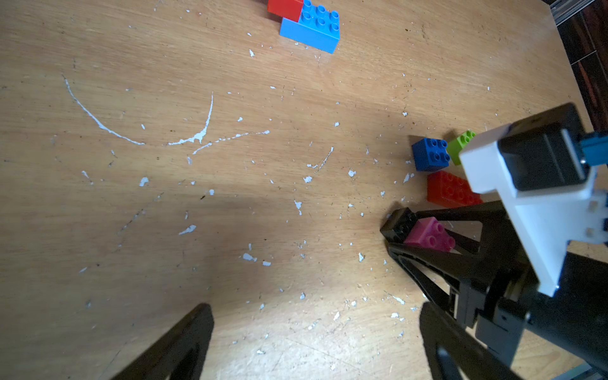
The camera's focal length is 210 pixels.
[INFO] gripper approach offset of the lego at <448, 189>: 0.15 m
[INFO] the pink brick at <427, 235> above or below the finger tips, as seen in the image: above
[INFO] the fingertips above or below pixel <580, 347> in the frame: above
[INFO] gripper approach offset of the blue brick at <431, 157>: 0.17 m
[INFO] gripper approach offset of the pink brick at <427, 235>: 0.10 m
